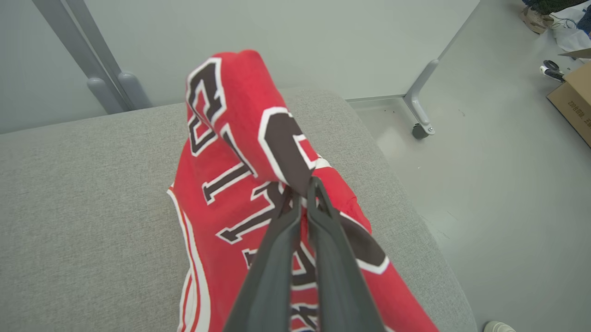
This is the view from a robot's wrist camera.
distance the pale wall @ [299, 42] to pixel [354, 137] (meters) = 0.390
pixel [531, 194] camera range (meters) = 1.028
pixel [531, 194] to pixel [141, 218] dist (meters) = 1.506
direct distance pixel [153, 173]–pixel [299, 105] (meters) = 0.252
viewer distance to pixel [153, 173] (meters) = 0.292
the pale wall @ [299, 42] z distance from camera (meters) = 0.630
